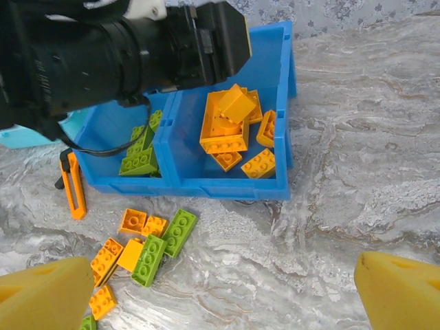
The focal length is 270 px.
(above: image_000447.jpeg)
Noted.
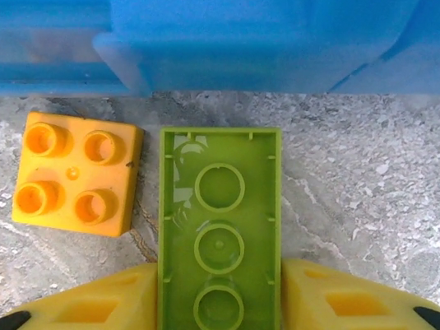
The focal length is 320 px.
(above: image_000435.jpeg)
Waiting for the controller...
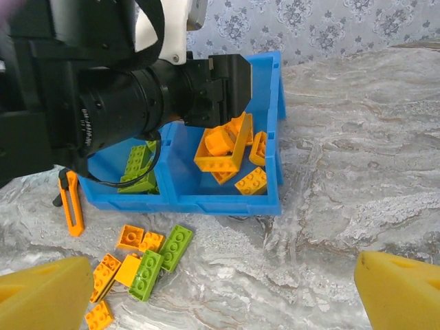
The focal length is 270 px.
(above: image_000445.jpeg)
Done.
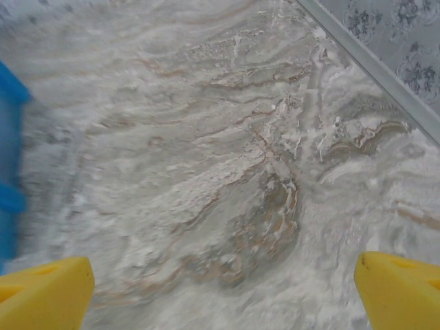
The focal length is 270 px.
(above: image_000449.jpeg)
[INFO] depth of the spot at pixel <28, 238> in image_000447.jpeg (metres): 0.478
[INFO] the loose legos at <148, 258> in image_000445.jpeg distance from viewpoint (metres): 0.383
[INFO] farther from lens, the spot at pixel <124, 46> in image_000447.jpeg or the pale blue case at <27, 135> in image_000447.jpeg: pale blue case at <27, 135> in image_000447.jpeg
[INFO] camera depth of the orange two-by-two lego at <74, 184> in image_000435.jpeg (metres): 0.089
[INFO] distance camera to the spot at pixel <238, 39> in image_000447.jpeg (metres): 0.236
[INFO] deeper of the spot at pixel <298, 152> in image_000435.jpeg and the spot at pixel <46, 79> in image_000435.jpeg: spot at pixel <298, 152> in image_000435.jpeg
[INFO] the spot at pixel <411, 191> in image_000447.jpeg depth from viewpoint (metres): 0.320
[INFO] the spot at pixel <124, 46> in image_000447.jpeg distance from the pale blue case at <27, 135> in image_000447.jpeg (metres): 0.516
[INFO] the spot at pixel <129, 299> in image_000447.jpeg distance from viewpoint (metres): 0.362
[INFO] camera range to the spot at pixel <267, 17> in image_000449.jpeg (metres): 0.340
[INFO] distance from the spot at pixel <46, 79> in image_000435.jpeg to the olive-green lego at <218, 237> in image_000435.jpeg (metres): 0.057
